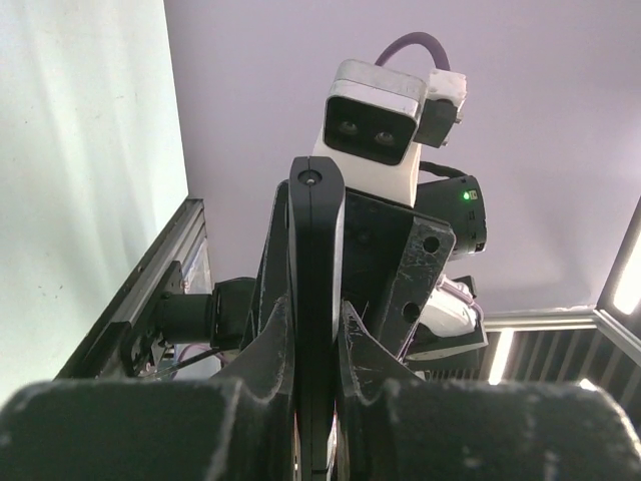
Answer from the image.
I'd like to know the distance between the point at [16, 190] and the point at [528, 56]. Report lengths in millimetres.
approx 786 mm
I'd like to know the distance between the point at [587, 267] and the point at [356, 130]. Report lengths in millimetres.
approx 967 mm
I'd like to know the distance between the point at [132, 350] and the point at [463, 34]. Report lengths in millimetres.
approx 702 mm
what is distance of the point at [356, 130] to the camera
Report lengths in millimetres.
Estimated at 191 mm.
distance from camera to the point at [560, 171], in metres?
That's 0.809 m.
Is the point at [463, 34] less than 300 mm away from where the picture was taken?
No
